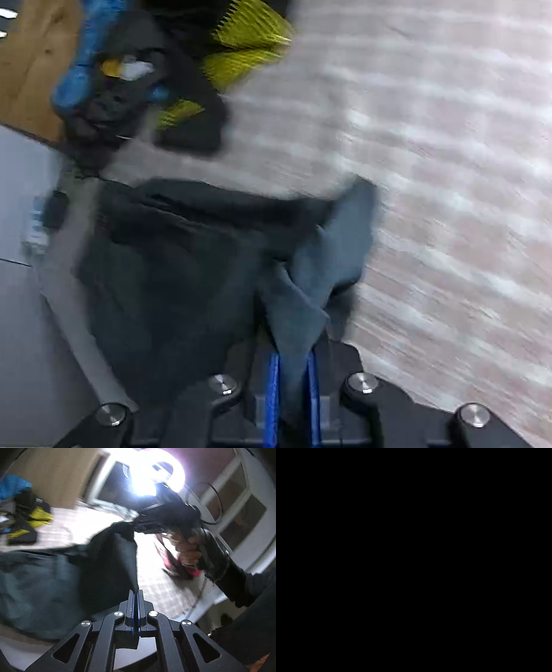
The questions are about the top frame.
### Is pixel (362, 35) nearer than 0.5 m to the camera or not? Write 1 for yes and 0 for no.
1

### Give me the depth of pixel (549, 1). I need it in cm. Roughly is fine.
roughly 20 cm

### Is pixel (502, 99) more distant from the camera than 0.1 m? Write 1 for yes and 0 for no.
1

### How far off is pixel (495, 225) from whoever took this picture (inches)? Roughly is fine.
roughly 8 in

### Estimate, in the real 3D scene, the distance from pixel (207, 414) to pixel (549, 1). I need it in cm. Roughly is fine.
roughly 36 cm

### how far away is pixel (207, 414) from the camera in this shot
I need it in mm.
roughly 66 mm

